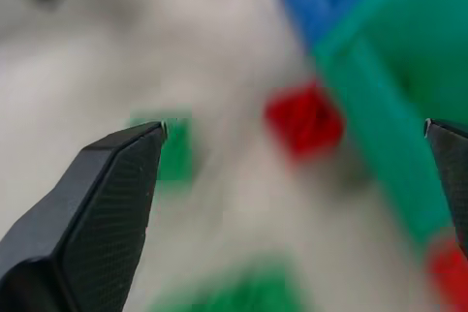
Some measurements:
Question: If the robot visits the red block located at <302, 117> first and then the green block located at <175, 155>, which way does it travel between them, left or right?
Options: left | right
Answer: left

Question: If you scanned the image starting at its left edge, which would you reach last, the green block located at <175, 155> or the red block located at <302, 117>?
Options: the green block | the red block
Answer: the red block

